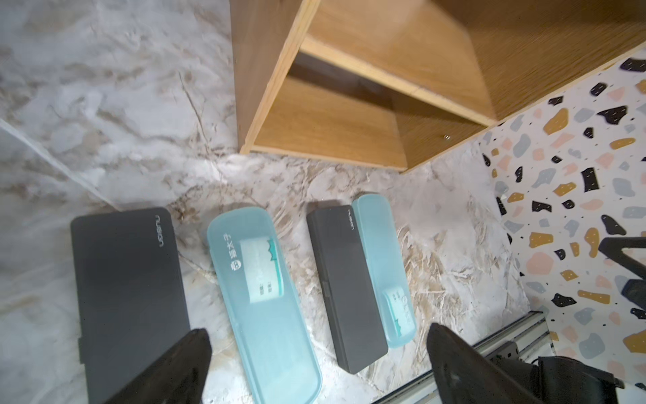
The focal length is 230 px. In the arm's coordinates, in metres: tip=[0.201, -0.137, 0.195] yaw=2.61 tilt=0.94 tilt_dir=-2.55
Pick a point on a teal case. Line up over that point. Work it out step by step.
Teal case: at (256, 285)
Spot straight below the gripper: (234, 315)
Offset right in the picture ≈ 0.019 m
Offset up in the picture ≈ 0.027 m
Picture right, in the arm's axes = (cos(yaw), sin(yaw)) = (cos(2.61), sin(2.61)) = (-0.862, 0.507)
Picture up, in the arm's axes = (-sin(yaw), cos(yaw)) = (-0.507, -0.862)
Move = offset right × picture right + offset up × picture up = 0.019 × (-0.862, 0.507) + 0.027 × (-0.507, -0.862) = (-0.030, -0.014) m
Goal = tip + move = (0.201, -0.137) + (-0.030, -0.014) = (0.171, -0.151) m
Distance to move = √((-0.030)² + (-0.014)²) = 0.033 m
Lined up already (within 0.02 m)? 0.033 ≥ 0.02, so no
